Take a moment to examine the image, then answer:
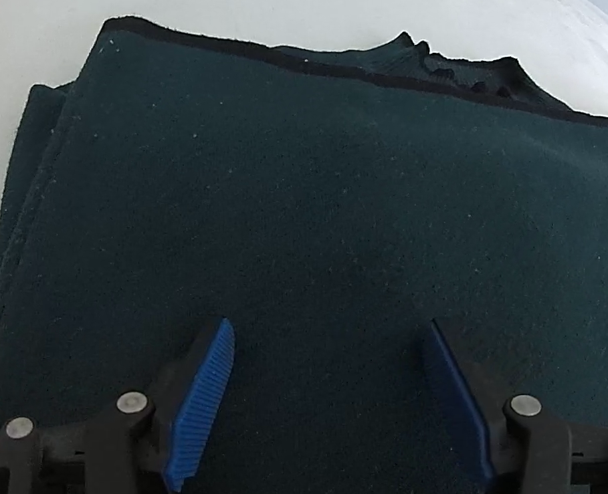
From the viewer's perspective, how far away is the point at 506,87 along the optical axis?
25.8cm

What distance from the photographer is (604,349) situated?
12.8cm

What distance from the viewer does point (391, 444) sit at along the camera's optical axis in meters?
0.105

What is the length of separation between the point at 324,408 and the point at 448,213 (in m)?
0.089

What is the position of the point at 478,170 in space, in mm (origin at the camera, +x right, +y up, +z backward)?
(78, 33, -169)

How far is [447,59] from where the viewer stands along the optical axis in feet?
0.860

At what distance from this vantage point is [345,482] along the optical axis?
3.86 inches

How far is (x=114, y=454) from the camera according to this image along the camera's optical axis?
0.206ft

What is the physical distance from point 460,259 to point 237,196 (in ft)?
0.276

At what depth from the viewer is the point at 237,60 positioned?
19.6 cm

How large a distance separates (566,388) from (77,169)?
0.197 m

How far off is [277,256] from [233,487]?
74 mm

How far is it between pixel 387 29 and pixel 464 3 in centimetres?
19.5

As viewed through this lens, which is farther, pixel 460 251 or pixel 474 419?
pixel 460 251

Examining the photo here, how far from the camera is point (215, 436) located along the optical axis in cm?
10.0

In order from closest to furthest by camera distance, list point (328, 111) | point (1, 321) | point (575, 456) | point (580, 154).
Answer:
point (575, 456) → point (1, 321) → point (328, 111) → point (580, 154)

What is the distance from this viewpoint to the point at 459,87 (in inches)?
9.29

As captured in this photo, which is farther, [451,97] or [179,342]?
[451,97]

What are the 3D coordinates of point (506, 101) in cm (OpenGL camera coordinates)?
(13.8, 9.8, -24.2)

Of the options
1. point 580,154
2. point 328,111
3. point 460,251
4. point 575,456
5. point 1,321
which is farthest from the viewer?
point 580,154

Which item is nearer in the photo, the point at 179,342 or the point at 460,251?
the point at 179,342

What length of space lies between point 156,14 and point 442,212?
251mm

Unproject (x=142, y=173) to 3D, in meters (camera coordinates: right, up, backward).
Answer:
(-0.061, 0.027, -0.142)
